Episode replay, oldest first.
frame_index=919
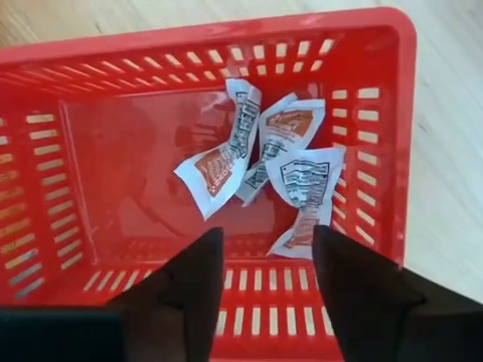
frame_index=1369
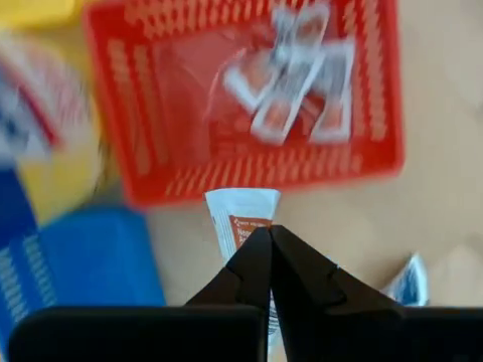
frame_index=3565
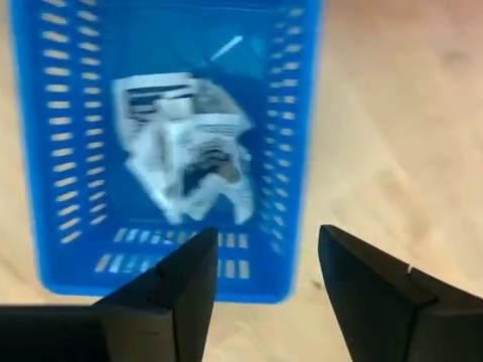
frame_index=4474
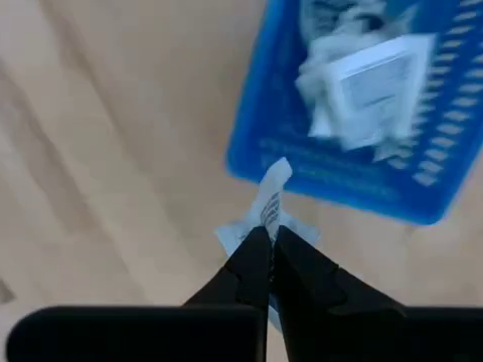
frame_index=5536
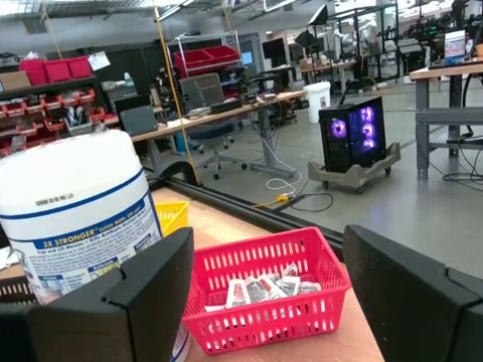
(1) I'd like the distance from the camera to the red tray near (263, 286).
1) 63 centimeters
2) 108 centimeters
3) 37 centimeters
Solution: 3
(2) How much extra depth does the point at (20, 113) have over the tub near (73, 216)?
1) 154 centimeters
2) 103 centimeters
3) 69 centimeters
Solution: 1
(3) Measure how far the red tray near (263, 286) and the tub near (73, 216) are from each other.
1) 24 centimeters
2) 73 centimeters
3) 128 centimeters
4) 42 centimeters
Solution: 1
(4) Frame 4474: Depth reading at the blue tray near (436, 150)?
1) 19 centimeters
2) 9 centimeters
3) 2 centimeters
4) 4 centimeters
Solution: 1
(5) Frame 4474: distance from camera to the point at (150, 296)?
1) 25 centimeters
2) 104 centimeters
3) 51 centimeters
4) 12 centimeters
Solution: 1
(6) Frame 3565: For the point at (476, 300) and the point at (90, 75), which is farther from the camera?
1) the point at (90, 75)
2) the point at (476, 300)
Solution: 1
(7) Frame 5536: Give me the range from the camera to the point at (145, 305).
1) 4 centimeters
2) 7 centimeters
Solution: 2
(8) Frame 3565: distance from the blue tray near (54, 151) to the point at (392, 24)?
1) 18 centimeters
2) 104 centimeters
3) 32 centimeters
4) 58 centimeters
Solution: 1
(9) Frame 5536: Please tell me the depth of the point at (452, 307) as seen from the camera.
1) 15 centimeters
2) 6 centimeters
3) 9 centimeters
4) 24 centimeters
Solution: 2
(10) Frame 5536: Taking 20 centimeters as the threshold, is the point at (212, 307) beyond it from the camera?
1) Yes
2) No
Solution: 1
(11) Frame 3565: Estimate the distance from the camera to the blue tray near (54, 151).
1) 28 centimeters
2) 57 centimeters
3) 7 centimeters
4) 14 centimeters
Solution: 4
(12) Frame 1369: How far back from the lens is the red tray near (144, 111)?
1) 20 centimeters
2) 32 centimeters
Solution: 1
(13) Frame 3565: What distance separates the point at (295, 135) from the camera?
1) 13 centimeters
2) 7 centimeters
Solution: 1
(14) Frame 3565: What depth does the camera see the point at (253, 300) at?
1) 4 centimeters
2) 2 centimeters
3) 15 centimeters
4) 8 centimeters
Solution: 3
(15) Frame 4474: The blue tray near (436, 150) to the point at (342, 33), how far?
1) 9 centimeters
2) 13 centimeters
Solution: 1
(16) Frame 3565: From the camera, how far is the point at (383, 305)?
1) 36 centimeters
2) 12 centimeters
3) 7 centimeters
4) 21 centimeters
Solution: 3
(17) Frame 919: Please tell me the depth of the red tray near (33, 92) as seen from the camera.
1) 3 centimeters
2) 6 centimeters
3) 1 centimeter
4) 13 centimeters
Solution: 4
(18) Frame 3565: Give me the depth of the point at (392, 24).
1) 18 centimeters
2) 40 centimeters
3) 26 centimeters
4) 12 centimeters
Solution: 1
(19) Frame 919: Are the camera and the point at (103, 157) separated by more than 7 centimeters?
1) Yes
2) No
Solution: 1
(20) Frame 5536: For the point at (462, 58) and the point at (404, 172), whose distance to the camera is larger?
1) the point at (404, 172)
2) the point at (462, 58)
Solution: 1
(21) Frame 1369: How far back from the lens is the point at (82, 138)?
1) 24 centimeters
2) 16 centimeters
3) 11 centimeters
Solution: 2
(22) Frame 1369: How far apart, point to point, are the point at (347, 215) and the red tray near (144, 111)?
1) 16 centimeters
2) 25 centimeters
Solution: 1
